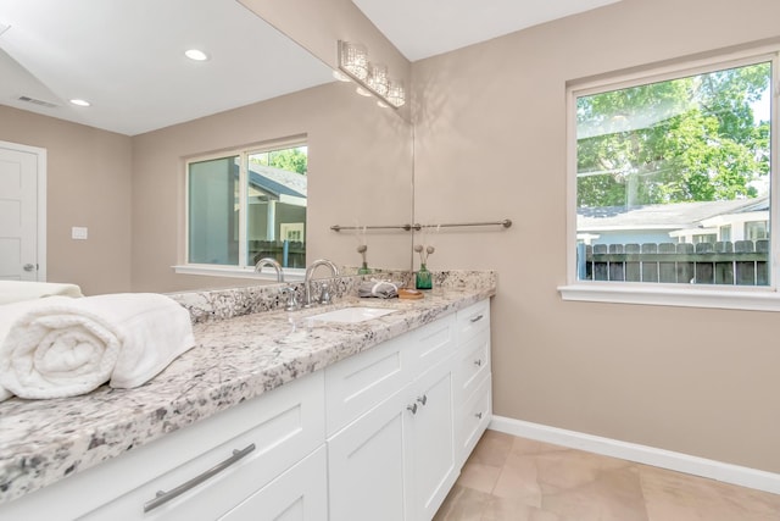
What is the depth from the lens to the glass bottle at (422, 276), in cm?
224.6
